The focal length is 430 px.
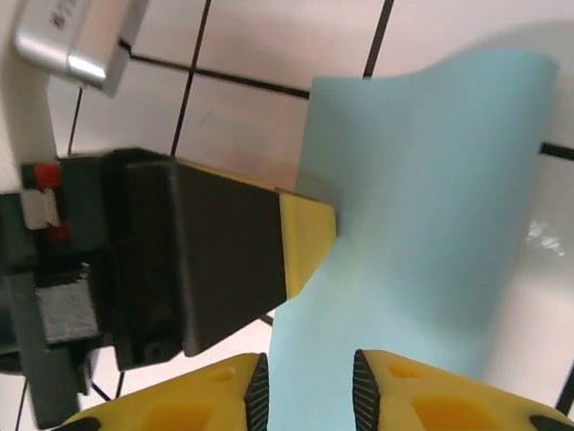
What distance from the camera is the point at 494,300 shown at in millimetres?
142

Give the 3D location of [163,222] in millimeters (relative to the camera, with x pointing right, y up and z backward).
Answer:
(-36, -2, -127)

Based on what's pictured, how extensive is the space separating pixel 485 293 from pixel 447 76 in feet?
0.25

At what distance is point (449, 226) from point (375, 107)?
0.05 metres

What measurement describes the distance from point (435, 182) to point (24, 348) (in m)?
0.13

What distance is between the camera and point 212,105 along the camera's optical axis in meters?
0.22

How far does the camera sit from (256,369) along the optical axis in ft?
0.27

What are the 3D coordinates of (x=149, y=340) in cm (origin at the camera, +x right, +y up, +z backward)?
(-4.2, -3.8, -13.2)

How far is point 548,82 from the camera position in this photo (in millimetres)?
133

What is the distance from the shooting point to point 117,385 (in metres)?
0.26

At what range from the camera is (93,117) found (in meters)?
0.28

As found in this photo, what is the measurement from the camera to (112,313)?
0.12 metres

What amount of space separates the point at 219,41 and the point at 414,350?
169 mm

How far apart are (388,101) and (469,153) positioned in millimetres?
37

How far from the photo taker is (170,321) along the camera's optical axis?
13.3 centimetres

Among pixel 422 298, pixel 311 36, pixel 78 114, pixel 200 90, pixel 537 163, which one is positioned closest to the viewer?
pixel 537 163

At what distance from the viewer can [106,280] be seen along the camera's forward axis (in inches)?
4.75

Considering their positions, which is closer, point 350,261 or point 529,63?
point 529,63

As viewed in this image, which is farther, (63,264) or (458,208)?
(458,208)

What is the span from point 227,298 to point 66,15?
0.290 ft

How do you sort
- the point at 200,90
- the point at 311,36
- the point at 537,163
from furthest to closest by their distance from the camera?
the point at 200,90 → the point at 311,36 → the point at 537,163

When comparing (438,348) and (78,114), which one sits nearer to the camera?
(438,348)

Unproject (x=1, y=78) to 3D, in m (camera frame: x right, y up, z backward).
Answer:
(-0.069, 0.033, -0.106)
